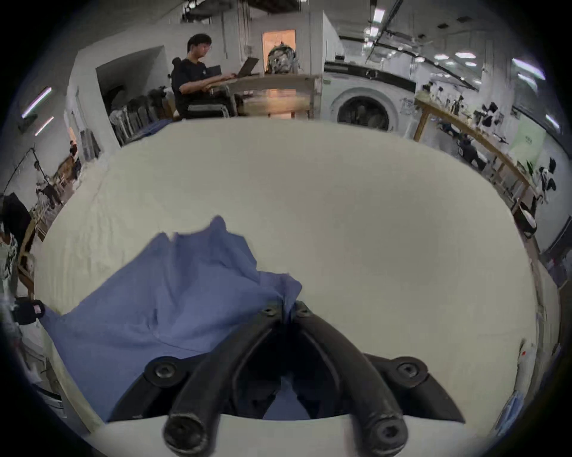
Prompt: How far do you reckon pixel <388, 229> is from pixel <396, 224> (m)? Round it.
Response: My estimate is 0.02 m.

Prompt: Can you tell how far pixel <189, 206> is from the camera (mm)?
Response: I'd estimate 274 mm.

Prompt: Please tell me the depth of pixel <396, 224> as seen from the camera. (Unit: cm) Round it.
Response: I'd estimate 24 cm.

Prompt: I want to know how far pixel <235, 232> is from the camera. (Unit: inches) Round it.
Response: It's roughly 9 in from the lens.

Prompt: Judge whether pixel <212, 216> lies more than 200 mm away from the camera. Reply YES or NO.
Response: YES.

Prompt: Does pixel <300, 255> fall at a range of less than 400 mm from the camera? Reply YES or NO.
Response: YES.

